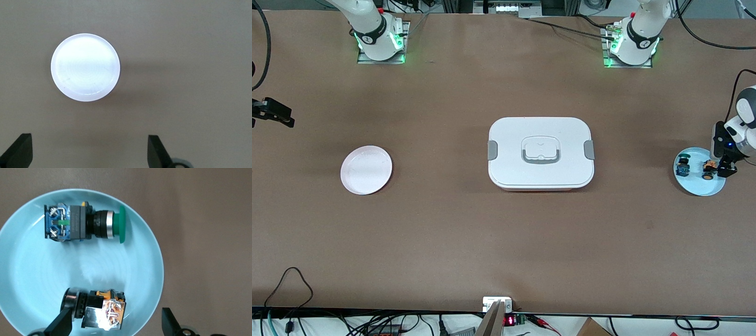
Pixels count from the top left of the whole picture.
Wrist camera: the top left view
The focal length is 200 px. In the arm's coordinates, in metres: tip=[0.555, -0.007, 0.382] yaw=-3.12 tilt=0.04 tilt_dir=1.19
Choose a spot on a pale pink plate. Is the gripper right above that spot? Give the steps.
Pale pink plate: pixel (85, 67)
Spot straight below the gripper: (101, 68)
Gap right in the picture ≈ -0.043 m
Gap up in the picture ≈ 0.002 m
Picture right, in the arm's axes = (cos(yaw), sin(yaw)) = (cos(-3.12), sin(-3.12)) = (-1.000, -0.022)
Picture up, in the arm's axes = (-sin(yaw), cos(yaw)) = (0.022, -1.000)
Move = gap right * picture right + gap up * picture up = -0.043 * (-1.000, -0.022) + 0.002 * (0.022, -1.000) = (0.043, -0.001) m
Goal = tip + move = (0.555, -0.007) + (0.043, -0.001) = (0.598, -0.008) m
Length of the move = sqrt(0.043^2 + (-0.001)^2) = 0.043 m
Lined up (within 0.02 m)? 0.043 >= 0.02, so no
